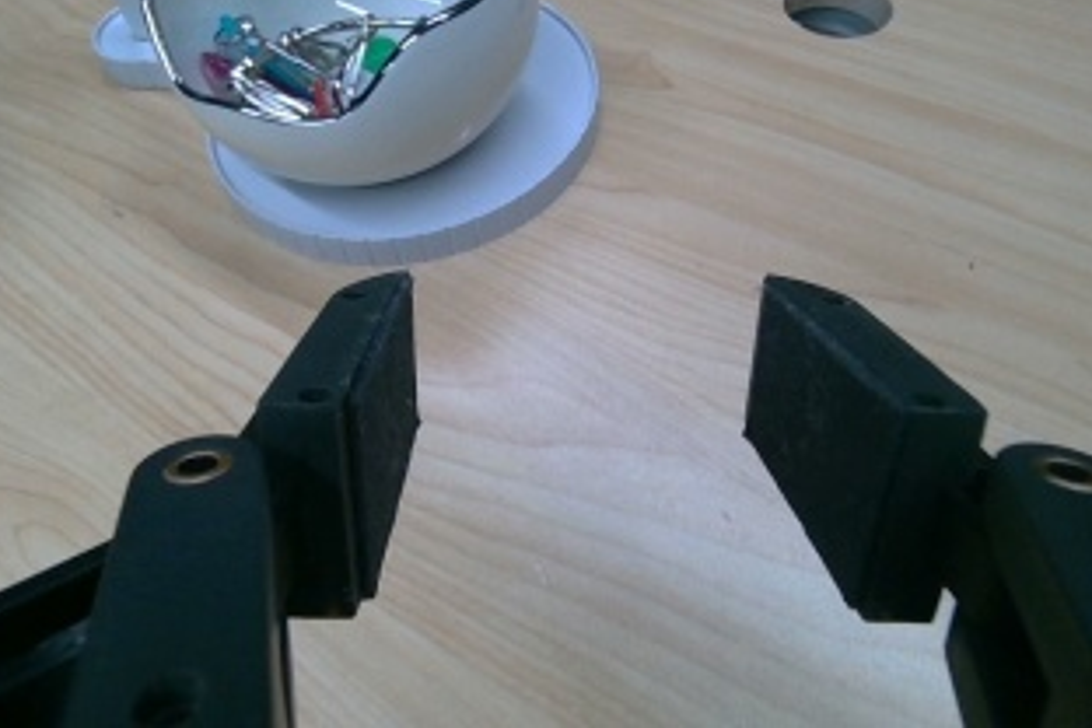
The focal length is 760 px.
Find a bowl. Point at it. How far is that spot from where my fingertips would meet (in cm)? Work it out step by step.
Where the fingertips would meet: at (583, 351), depth ≈ 11.2 cm
Bowl: at (341, 1), depth ≈ 30.8 cm
Ahead = object depth − fingertip depth = 30.8 − 11.2 = 19.6 cm
Right of the fingertips ≈ -8.3 cm
Down from the fingertips ≈ -13.1 cm
Distance = √(ahead² + right² + down²) = √(19.6² + (-8.3)² + (-13.1)²) = 25.0 cm
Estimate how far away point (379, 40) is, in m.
0.296
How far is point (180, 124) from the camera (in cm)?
34.9
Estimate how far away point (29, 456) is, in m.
0.257
